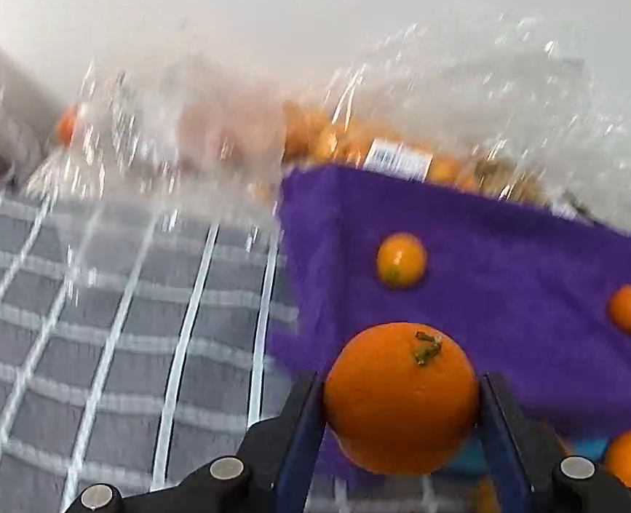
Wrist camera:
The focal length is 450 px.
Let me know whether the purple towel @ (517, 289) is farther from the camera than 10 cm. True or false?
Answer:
true
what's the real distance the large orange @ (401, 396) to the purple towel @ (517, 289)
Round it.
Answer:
around 26 cm
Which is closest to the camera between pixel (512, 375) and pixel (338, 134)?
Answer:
pixel (512, 375)
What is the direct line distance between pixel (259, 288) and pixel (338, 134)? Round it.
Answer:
around 20 cm
